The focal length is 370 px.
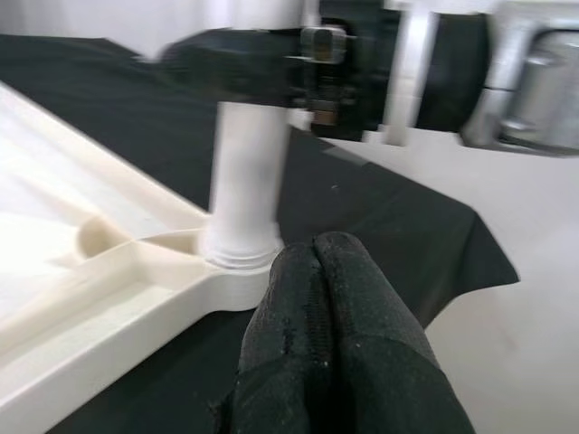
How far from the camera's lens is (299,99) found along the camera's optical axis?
0.151m

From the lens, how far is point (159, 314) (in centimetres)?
20.0

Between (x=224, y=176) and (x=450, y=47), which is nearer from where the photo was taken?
(x=450, y=47)

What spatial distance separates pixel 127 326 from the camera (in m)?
0.185

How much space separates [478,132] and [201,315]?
0.183 metres

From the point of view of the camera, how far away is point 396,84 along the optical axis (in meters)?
0.136

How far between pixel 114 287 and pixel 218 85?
0.446 feet

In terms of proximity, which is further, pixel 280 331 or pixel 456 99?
pixel 456 99

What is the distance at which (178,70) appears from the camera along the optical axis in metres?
0.146

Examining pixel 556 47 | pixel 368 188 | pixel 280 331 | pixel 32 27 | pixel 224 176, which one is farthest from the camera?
pixel 32 27

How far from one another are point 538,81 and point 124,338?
0.691 ft

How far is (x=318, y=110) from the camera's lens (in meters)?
0.148

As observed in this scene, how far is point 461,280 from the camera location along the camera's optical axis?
0.426m

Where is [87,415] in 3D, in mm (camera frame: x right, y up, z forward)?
(-101, -98, 178)

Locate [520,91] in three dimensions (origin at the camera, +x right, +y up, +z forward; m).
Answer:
(0.079, 0.044, 0.127)

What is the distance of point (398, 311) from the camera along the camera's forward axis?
0.063 meters

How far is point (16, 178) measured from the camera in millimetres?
264

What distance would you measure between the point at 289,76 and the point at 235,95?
24 millimetres

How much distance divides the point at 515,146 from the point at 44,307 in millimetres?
234

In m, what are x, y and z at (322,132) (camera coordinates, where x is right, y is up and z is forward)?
(0.012, 0.036, 0.155)

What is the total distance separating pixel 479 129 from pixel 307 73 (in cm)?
6.9

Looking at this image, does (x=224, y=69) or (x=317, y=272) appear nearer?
(x=317, y=272)

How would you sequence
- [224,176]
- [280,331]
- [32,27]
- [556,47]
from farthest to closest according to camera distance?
1. [32,27]
2. [224,176]
3. [556,47]
4. [280,331]
